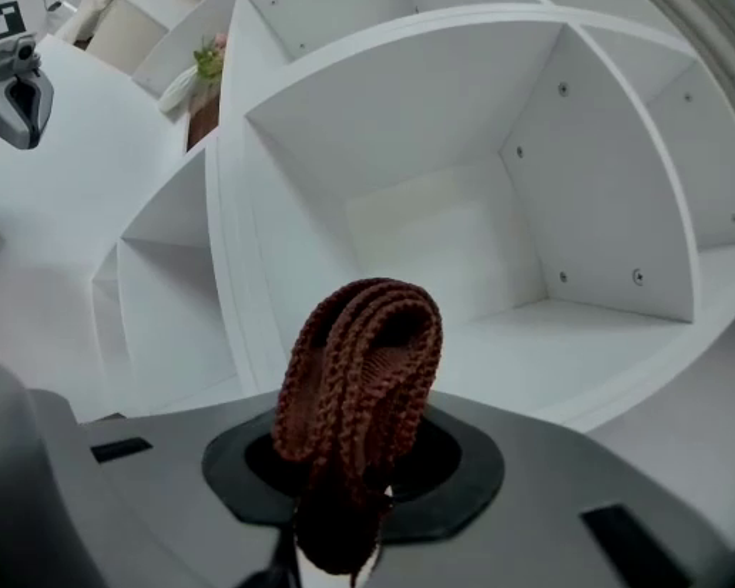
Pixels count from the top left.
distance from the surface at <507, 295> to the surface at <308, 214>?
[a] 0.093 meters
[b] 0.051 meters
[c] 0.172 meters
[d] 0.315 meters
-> d
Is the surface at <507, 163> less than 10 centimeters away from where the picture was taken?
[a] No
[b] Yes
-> a
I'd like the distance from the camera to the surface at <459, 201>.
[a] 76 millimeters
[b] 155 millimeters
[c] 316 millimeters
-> c
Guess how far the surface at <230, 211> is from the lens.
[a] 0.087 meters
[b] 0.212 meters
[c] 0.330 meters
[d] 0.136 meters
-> d
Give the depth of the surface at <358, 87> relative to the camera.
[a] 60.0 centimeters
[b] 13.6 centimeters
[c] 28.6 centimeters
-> b
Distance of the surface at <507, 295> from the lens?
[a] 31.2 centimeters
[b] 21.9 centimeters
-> a
